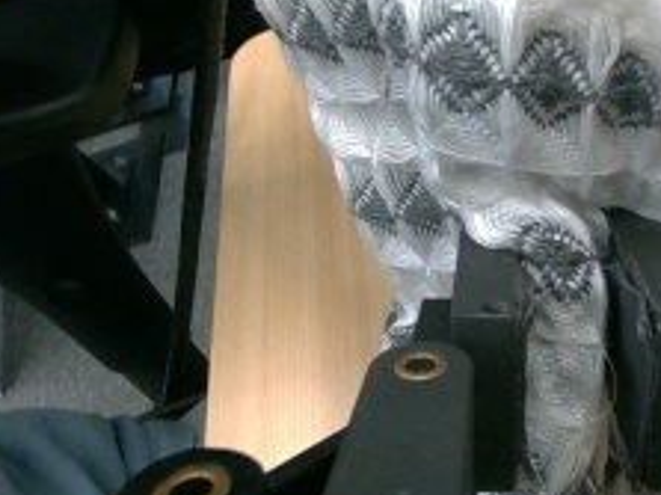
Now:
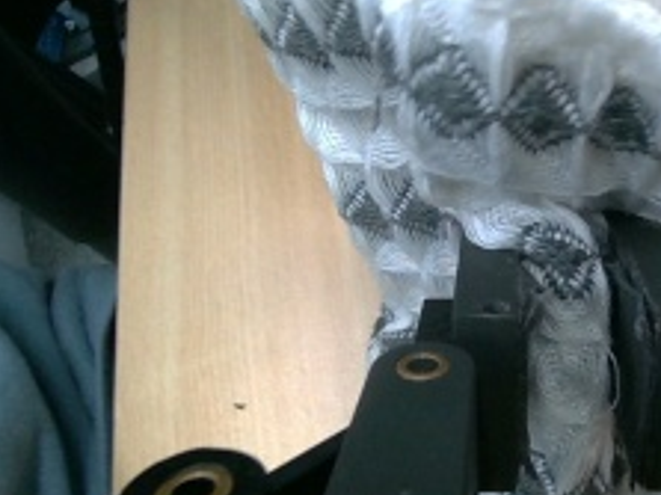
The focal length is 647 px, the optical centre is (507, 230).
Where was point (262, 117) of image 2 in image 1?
[328, 340]
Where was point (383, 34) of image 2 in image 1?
moved
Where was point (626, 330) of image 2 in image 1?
on the gripper
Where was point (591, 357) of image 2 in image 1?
moved
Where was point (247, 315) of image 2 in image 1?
out of view
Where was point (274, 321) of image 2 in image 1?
out of view
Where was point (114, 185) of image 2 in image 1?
[162, 332]
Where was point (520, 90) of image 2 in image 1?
moved
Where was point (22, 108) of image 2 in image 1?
[108, 274]
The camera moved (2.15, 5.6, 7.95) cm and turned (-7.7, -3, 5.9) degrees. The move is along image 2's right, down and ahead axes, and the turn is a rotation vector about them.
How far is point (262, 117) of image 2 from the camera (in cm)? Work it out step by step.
Match in image 1: (328, 340)
Lens distortion: small
Corrected for the turn = (328, 340) rotated by (7.7, 3, -5.9) degrees = (374, 267)
Shift in y = 267 - 117 = 150 px
Pixels from centre = 267 - 230 = 37 px
Depth = (focal length · move down - pixels from centre · move ahead) / shift = (647 · 5.6 - 37 · 7.95) / 150 = (3623.2 - 294.15) / 150 = 3329.05 / 150 = 22.2 cm
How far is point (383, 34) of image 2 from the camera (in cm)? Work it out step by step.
Match in image 1: it moved, so can't triangulate
Depth by eye ≈ 8.4 cm
